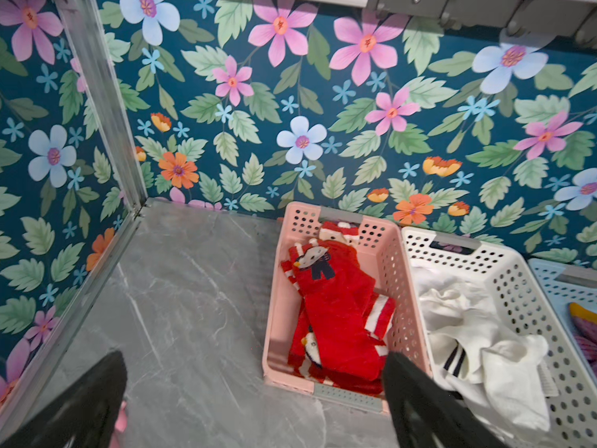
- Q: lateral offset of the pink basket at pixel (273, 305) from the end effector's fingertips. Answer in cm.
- right by 1.9cm
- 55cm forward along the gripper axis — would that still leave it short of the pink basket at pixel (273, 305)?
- no
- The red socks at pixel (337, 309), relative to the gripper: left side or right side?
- right
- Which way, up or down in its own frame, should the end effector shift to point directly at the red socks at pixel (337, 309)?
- down
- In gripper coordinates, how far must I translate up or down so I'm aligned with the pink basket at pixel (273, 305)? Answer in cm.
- down by 19.9cm
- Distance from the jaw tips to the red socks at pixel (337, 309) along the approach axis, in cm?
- 23.9cm
